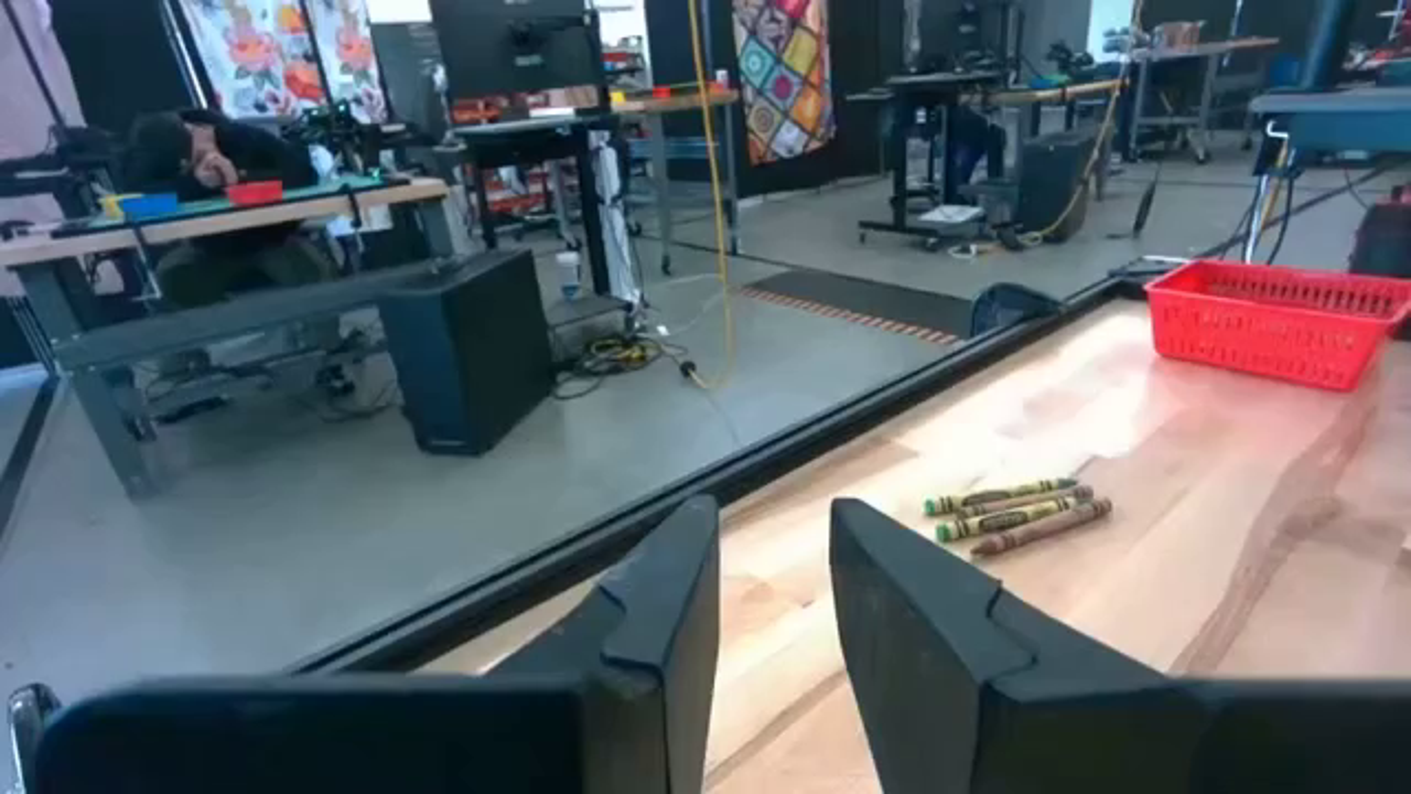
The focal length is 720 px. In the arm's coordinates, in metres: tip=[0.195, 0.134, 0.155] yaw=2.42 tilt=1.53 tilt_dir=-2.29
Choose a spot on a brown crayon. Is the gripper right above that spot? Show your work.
Brown crayon: at (1081, 495)
Where the gripper would land: below the image
Gap right in the image ≈ 0.182 m
Gap up in the image ≈ 0.252 m
Image right, in the arm's axes = (cos(yaw), sin(yaw)) = (cos(2.42), sin(2.42)) = (-0.751, 0.661)
Image up, in the arm's axes = (-sin(yaw), cos(yaw)) = (-0.661, -0.751)
Move = gap right × image right + gap up × image up = 0.182 × (-0.751, 0.661) + 0.252 × (-0.661, -0.751) = (-0.303, -0.069) m
New position = tip + move = (0.195, 0.134) + (-0.303, -0.069) = (-0.108, 0.065) m
Length of the move = √((-0.303)² + (-0.069)²) = 0.311 m
Lined up (within 0.02 m)? 0.311 ≥ 0.02, so no
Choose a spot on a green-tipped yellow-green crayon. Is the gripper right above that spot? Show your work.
Green-tipped yellow-green crayon: at (942, 506)
Where the gripper would land: below the image
Gap right in the image ≈ 0.105 m
Gap up in the image ≈ 0.251 m
Image right, in the arm's axes = (cos(yaw), sin(yaw)) = (cos(2.42), sin(2.42)) = (-0.751, 0.661)
Image up, in the arm's axes = (-sin(yaw), cos(yaw)) = (-0.661, -0.751)
Move = gap right × image right + gap up × image up = 0.105 × (-0.751, 0.661) + 0.251 × (-0.661, -0.751) = (-0.245, -0.119) m
New position = tip + move = (0.195, 0.134) + (-0.245, -0.119) = (-0.050, 0.015) m
Length of the move = √((-0.245)² + (-0.119)²) = 0.272 m
Lined up (within 0.02 m)? 0.272 ≥ 0.02, so no
